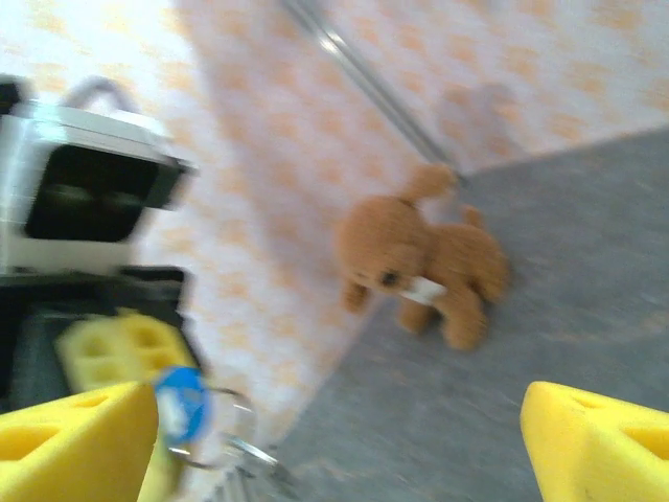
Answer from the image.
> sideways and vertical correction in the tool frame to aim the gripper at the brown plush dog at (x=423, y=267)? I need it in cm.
The gripper should go 10.0 centimeters to the right and 16.1 centimeters down.
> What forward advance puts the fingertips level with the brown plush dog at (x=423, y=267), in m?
Around 0.357 meters to go.
